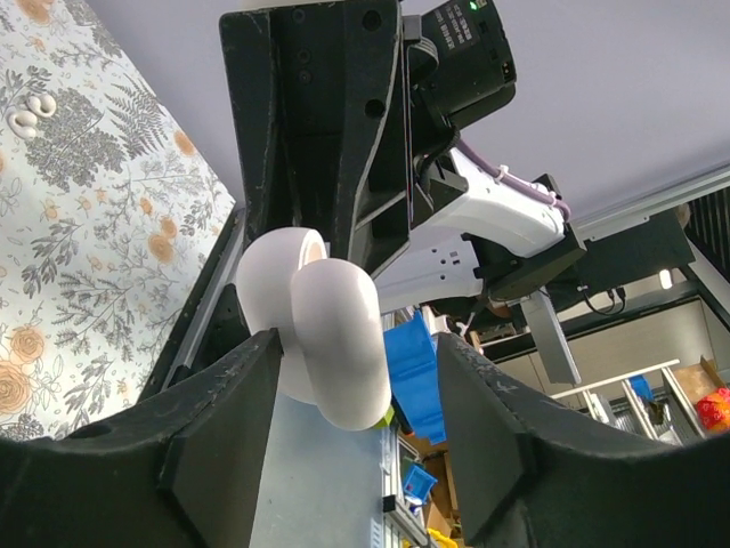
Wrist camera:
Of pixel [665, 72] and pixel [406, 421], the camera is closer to pixel [665, 72].
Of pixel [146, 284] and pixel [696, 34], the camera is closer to pixel [146, 284].
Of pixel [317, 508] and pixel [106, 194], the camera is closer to pixel [106, 194].
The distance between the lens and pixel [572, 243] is 48.7 centimeters.
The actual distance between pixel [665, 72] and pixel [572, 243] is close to 42.6 centimeters.
